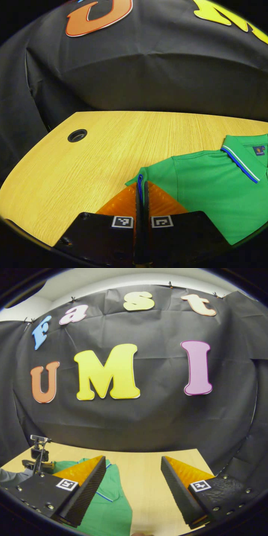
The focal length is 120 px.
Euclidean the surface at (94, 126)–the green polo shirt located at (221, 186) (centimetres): 29
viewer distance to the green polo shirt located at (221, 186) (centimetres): 12
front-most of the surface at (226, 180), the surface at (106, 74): surface at (226, 180)
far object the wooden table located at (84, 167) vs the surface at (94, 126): surface at (94, 126)
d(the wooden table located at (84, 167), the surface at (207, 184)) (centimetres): 19
